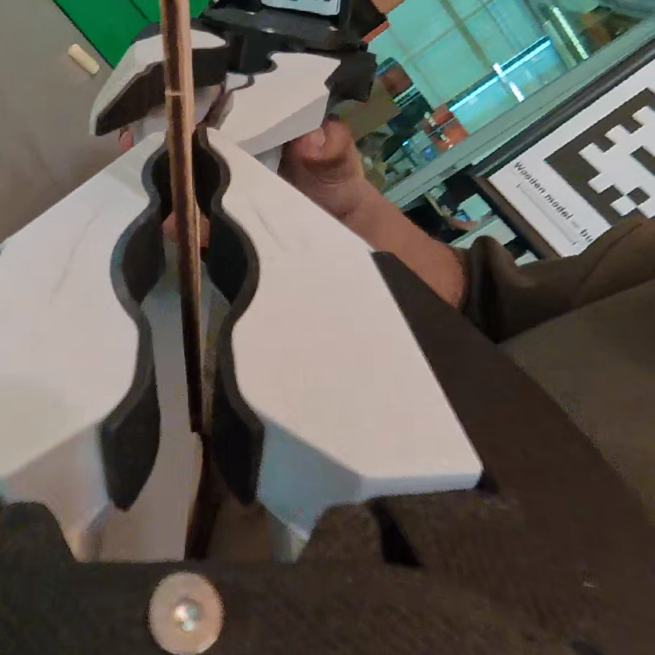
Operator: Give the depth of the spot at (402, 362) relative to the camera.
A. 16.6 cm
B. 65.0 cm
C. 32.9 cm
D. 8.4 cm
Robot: D
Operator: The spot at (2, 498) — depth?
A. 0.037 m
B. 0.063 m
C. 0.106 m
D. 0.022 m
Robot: B
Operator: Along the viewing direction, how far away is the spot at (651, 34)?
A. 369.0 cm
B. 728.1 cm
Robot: A
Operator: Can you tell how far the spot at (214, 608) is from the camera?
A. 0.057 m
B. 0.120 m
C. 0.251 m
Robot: A
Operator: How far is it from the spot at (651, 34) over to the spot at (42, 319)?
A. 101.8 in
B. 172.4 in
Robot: B
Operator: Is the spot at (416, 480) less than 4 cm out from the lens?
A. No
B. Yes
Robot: A
